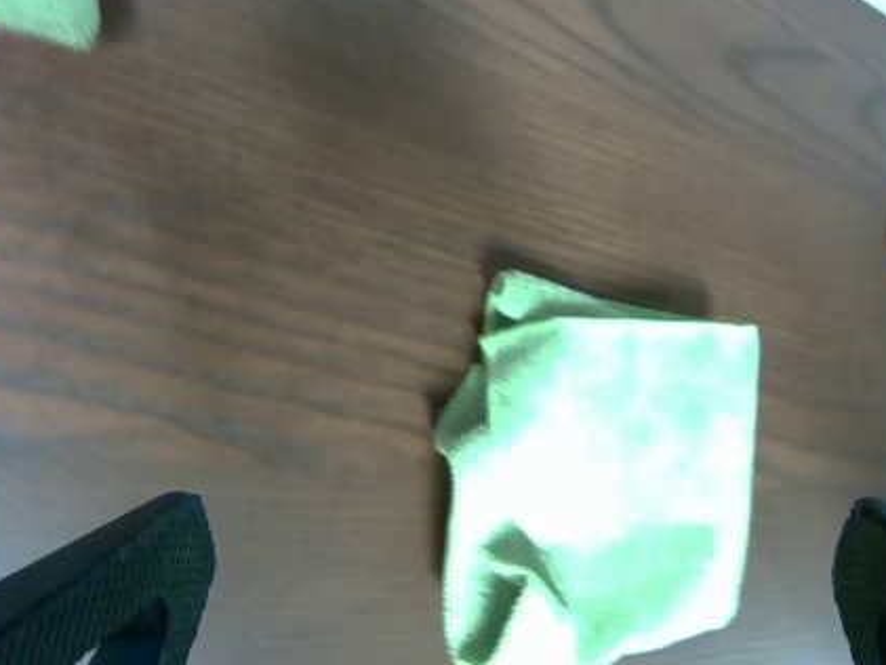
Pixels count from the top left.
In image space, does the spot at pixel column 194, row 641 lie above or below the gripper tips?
below
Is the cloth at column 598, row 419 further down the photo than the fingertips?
no
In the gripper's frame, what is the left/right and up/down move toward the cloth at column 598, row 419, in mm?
right 33 millimeters, down 95 millimeters
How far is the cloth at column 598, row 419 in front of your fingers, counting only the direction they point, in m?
around 0.151 meters
